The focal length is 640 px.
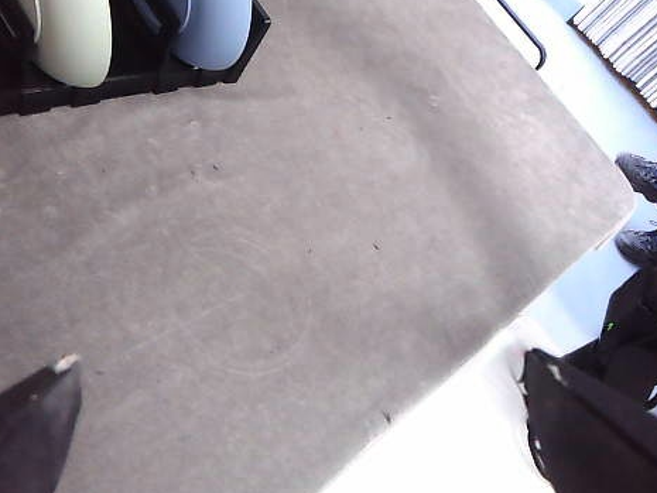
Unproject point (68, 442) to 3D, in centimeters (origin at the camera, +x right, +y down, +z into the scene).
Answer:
(-4.8, 3.6, 11.8)

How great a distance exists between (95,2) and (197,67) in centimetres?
16.6

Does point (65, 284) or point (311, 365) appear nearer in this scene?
point (65, 284)

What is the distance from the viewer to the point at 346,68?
72.0 cm

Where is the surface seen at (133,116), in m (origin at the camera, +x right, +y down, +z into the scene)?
(-0.162, -0.108, 0.523)

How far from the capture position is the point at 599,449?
97 millimetres

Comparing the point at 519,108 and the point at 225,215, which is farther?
the point at 519,108

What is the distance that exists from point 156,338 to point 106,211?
0.104 meters

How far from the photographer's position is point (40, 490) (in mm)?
107

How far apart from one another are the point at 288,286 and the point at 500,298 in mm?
247

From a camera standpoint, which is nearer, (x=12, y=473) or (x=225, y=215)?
(x=12, y=473)

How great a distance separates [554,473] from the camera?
4.44 inches

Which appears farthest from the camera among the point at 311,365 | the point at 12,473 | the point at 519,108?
the point at 519,108

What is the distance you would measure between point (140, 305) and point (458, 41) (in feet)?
2.098

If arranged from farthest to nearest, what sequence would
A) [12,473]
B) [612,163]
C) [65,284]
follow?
[612,163] > [65,284] > [12,473]

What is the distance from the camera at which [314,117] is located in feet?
2.117

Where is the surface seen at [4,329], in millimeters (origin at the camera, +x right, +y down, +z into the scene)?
(-197, 51, 387)

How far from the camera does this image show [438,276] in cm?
62.2

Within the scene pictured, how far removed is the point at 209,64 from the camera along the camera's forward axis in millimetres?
522

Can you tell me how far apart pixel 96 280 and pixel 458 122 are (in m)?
0.504

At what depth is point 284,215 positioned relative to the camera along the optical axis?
0.554 m

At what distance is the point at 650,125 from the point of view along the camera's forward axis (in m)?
3.257

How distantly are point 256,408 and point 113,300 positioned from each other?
12.3 cm
